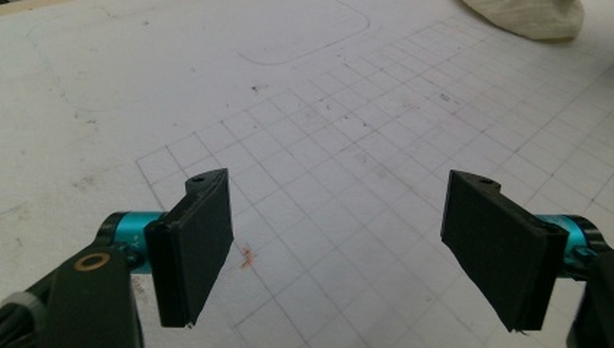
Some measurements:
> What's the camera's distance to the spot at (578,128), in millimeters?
227 mm.
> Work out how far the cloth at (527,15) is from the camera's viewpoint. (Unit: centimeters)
31 cm.
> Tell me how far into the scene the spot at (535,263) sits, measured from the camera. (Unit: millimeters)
65 mm.
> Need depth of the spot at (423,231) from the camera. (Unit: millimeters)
168 mm.
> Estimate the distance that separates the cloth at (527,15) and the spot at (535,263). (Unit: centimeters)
34 cm.
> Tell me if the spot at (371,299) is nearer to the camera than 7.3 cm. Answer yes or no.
No.
